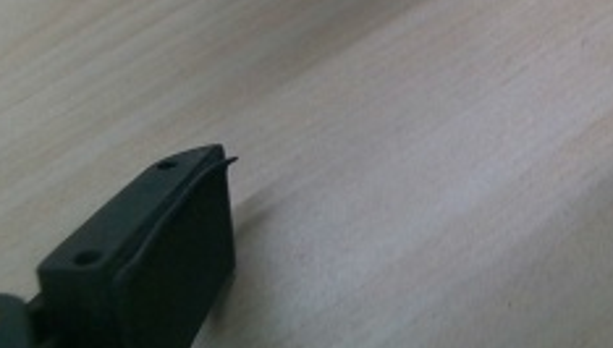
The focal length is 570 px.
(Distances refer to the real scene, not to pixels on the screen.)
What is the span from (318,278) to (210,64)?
53 millimetres

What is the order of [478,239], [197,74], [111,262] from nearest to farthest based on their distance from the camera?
1. [111,262]
2. [478,239]
3. [197,74]

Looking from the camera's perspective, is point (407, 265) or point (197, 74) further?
point (197, 74)

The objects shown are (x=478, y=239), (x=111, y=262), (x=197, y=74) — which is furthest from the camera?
(x=197, y=74)

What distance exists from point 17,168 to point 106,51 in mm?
30

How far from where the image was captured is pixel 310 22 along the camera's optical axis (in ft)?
0.416

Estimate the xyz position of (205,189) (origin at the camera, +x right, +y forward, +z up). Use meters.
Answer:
(-0.014, 0.084, -0.002)

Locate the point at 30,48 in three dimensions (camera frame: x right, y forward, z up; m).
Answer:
(-0.060, 0.134, 0.028)

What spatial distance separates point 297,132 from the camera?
117mm

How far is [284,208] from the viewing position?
0.111 m

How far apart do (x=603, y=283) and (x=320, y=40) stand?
0.248ft

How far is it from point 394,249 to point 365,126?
0.026 metres

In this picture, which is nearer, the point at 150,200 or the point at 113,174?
the point at 150,200

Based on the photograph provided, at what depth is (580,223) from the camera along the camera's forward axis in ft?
0.328

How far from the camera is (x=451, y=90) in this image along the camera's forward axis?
116 mm

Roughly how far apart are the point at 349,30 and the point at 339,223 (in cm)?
4.4

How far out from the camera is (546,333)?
0.095 m

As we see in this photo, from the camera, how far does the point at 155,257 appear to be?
0.070 meters

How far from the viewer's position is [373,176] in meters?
0.111

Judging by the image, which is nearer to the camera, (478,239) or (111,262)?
(111,262)

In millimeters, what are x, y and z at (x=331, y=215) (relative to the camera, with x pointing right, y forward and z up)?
(5, 109, -8)

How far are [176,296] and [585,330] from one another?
0.068m

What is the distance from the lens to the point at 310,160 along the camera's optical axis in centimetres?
11.4
